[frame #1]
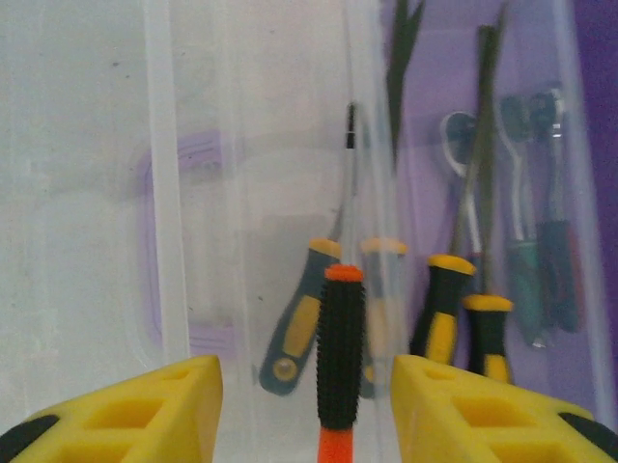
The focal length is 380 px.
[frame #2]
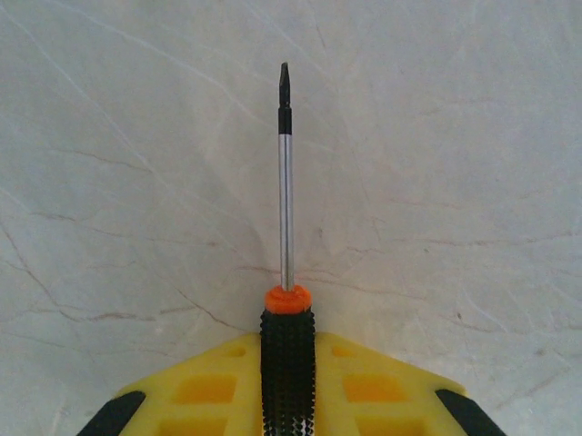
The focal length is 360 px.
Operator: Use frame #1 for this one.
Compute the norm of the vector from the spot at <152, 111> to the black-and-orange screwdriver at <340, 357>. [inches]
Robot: 7.4
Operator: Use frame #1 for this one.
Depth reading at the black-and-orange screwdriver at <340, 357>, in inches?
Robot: 4.2
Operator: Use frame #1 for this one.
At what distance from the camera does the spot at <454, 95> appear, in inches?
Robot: 9.3
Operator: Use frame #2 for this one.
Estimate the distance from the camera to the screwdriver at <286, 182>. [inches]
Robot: 3.3
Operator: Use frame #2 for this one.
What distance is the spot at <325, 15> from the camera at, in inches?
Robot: 3.1
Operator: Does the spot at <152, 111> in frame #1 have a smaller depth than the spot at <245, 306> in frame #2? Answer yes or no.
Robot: no
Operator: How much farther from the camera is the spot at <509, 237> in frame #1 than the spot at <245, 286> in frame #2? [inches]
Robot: 5.4
